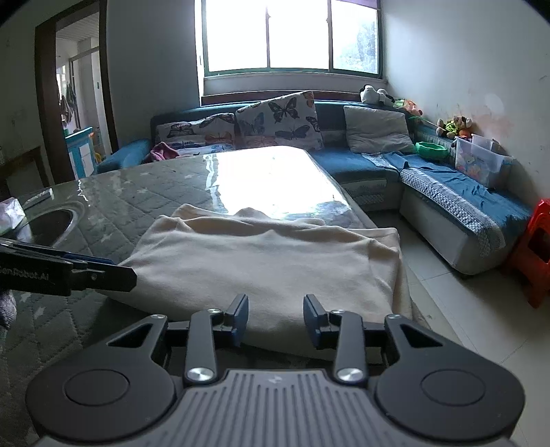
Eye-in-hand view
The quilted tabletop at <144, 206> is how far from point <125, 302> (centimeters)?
23.8 centimetres
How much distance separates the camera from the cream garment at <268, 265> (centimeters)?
23.0 centimetres
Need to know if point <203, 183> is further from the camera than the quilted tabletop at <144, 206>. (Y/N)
Y
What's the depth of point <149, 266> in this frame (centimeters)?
22.1 centimetres
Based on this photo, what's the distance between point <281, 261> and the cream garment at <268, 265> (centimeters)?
1.4 centimetres
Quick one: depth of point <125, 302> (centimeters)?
20.1 centimetres
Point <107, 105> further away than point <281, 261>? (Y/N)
Y
